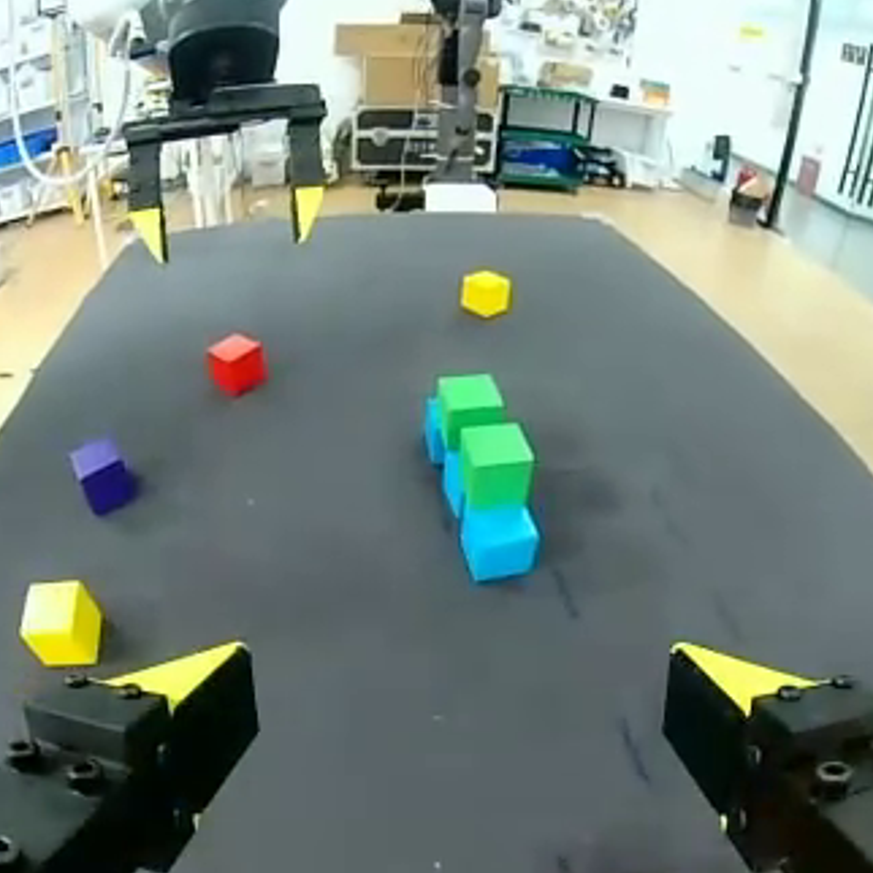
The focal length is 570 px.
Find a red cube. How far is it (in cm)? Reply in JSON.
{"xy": [237, 356], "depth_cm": 37.5}
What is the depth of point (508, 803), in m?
0.198
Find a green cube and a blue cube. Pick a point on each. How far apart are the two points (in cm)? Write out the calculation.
Green cube: at (497, 451), depth ≈ 27.3 cm
Blue cube: at (502, 540), depth ≈ 27.1 cm
Difference in the image plane ≈ 4.3 cm
Depth difference = 27.3 − 27.1 = 0.2 cm
Total distance = √(difference in the image plane² + depth difference²) = √(4.3² + 0.2²) = 4.3 cm
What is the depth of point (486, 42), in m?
3.378
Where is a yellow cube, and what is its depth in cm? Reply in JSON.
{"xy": [63, 619], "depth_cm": 20.0}
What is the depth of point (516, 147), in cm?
363.5
